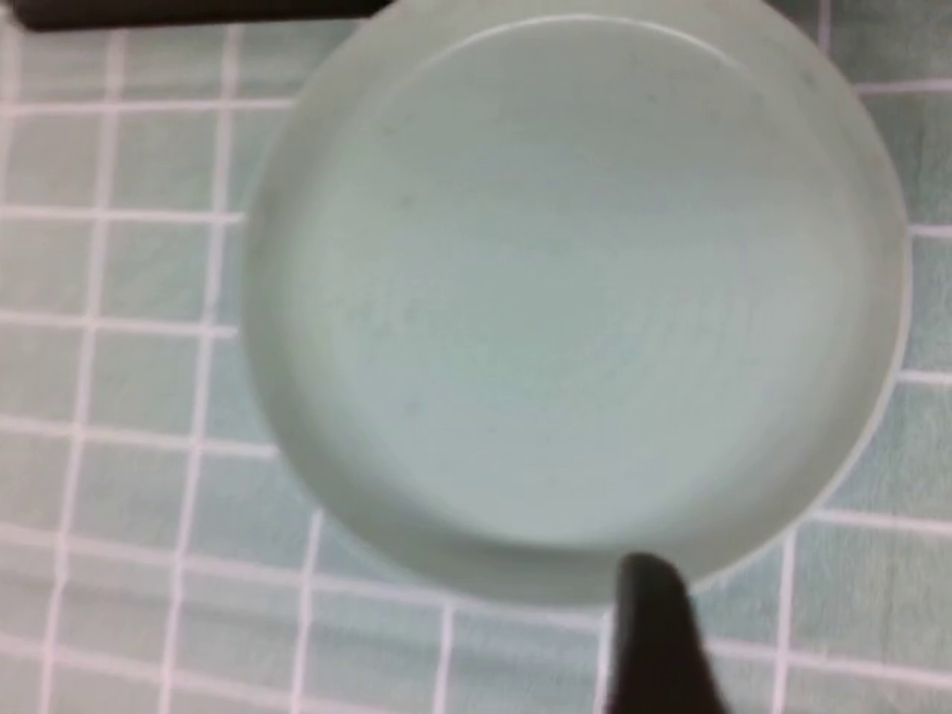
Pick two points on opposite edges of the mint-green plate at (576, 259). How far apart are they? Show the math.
True size ≈ 20.7 cm
Edges: (244, 301), (908, 301)
Apparent size = 908 - 244 = 664 px
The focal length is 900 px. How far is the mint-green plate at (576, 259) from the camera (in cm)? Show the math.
Depth = focal length × true size / apparent size = 900 × 20.7 / 664 = 28.1 cm
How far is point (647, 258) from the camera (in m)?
0.282
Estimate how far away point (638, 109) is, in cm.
28.4
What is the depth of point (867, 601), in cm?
26.2
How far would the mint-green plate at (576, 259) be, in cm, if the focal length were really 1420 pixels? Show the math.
Depth = focal length × true size / apparent size = 1420 × 20.7 / 664 = 44.3 cm
